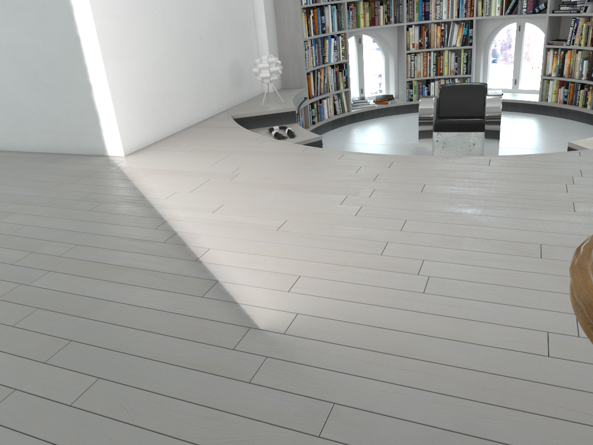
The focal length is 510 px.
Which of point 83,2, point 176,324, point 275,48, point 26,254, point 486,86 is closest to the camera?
point 176,324

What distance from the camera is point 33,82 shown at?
14.2ft

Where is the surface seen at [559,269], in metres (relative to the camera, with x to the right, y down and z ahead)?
(1.06, 0.25, 2.08)

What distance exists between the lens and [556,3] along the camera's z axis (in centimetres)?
648

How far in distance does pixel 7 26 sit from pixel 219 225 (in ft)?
9.42

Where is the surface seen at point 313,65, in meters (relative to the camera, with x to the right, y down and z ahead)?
(0.22, -1.82, 6.60)

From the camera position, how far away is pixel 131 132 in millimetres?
4314

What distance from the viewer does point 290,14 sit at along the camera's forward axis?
6187 mm

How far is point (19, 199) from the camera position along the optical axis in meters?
3.47

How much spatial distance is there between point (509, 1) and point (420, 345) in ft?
21.6

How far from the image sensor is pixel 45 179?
3.84 meters

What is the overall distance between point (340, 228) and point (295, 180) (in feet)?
2.64

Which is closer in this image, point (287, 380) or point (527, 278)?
point (287, 380)

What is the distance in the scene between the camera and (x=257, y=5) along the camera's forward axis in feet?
19.8

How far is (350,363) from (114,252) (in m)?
1.46

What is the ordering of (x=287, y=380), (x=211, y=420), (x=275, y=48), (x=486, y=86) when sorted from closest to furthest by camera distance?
(x=211, y=420)
(x=287, y=380)
(x=486, y=86)
(x=275, y=48)

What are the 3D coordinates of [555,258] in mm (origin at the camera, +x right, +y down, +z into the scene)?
(1091, 217, 2161)

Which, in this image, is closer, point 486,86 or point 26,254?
point 26,254

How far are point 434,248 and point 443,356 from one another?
75cm

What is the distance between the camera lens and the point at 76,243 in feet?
8.98

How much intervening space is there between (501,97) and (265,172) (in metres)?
2.99

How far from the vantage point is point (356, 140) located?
657 centimetres

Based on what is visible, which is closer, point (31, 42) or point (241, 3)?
point (31, 42)
